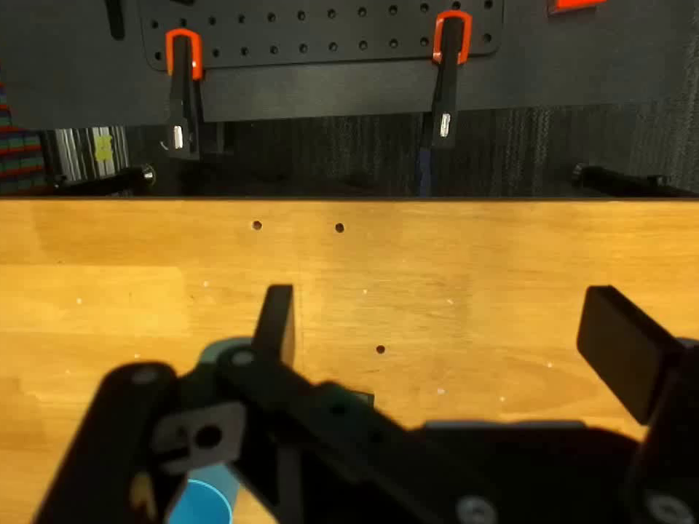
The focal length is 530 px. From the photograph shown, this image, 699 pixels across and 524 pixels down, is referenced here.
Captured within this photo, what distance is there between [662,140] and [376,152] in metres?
0.684

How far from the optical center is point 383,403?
1.834 ft

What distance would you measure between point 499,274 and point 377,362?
5.93 inches

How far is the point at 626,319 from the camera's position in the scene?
0.137 meters

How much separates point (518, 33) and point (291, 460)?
0.494 metres

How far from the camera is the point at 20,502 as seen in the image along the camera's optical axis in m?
0.653

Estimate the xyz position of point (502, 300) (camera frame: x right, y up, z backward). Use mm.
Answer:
(147, -37, -514)

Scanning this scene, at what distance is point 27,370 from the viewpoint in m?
0.598

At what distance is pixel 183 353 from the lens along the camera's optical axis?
56.9 centimetres

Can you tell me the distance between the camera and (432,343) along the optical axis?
53.4 cm

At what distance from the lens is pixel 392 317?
53.1cm

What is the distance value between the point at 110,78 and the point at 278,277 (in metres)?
0.258

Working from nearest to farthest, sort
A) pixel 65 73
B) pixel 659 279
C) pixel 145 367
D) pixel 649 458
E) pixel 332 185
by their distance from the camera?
pixel 649 458, pixel 145 367, pixel 659 279, pixel 65 73, pixel 332 185

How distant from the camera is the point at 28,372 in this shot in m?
0.599

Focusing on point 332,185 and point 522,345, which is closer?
point 522,345

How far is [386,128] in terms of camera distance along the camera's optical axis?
133.3 cm

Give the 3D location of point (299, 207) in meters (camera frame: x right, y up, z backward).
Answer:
(-0.048, 0.052, -0.512)

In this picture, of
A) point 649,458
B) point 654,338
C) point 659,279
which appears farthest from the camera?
point 659,279

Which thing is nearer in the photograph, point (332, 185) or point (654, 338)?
point (654, 338)

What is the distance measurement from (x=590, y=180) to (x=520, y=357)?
0.829 meters

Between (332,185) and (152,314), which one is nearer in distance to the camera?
(152,314)

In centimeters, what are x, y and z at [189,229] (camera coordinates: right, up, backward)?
(-15.9, 3.2, -53.0)

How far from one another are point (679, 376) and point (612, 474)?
0.031 meters
